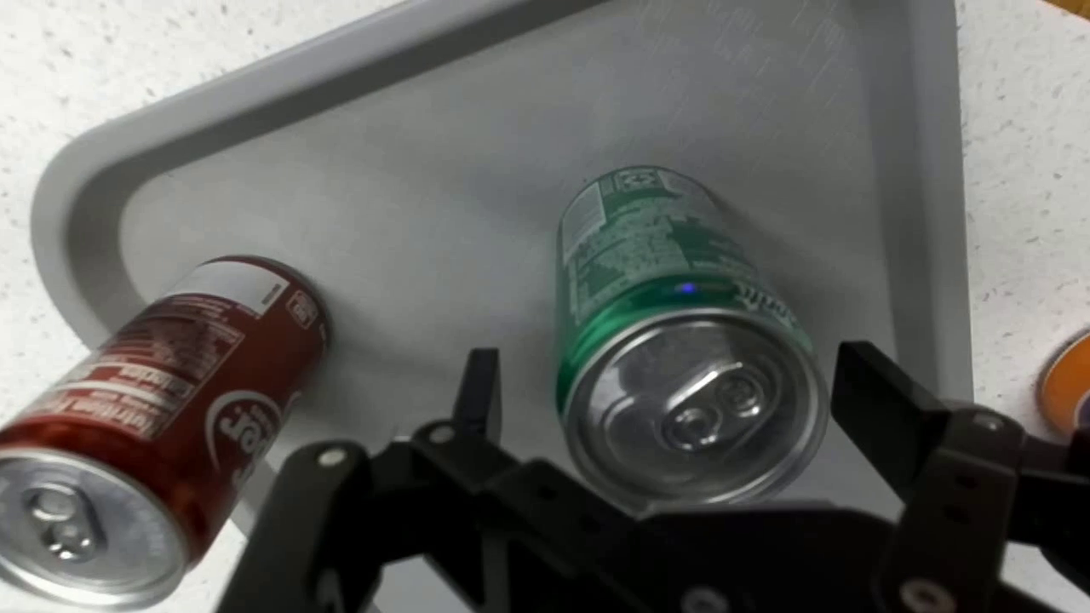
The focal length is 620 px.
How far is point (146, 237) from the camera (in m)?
0.22
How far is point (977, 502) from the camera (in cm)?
8.5
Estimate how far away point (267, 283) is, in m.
0.21
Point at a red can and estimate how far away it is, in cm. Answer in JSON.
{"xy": [134, 448], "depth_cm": 14.4}
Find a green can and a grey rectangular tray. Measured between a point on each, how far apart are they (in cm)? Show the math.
Green can: pixel (694, 398), depth ≈ 12.8 cm
Grey rectangular tray: pixel (380, 160), depth ≈ 21.0 cm
Offset across the image ≈ 11.0 cm
Depth offset = 21.0 - 12.8 = 8.2 cm
Total distance = sqrt(offset across the image^2 + depth offset^2) = sqrt(11.0^2 + 8.2^2) = 13.7 cm
